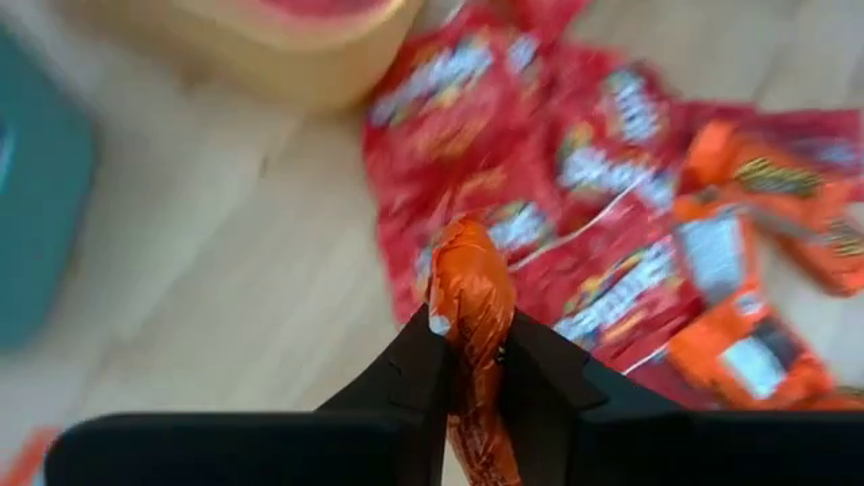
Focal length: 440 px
How wide is the orange wrapper at (770, 180) where the fingers would close on it?
(A) 3cm
(B) 1cm
A
Let me check the distance from the red candy packet at (604, 285) to the teal bin at (46, 132).
(A) 13cm
(B) 22cm
B
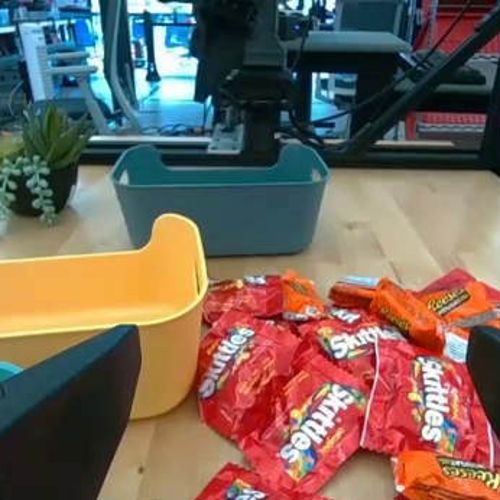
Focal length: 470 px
How wide is the red candy packet at (302, 442) where the fingers would close on it?
(A) 5cm
(B) 2cm
(C) 11cm
A
Let me check the distance from the red candy packet at (302, 442) to the teal bin at (252, 207).
(A) 23cm
(B) 14cm
A
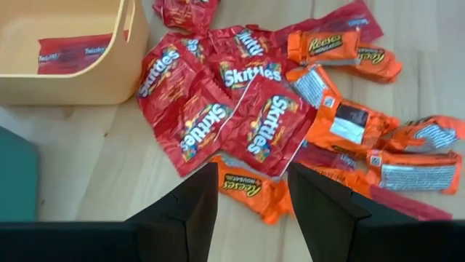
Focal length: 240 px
Let me check the distance from the yellow bin at (34, 20) to the red candy packet at (272, 119).
(A) 52cm
(B) 31cm
(C) 88cm
(D) 19cm
B
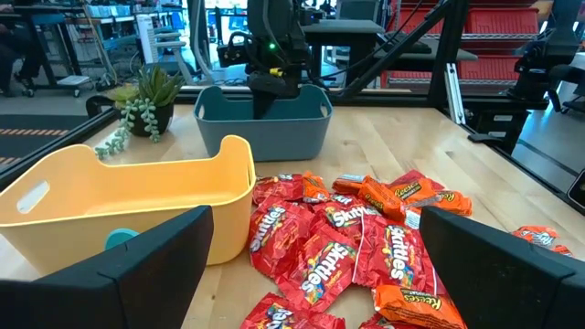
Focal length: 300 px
Let me check the distance from the teal bin at (285, 136) to the red candy packet at (315, 280).
(A) 94cm
(B) 23cm
(C) 46cm
(D) 190cm
B
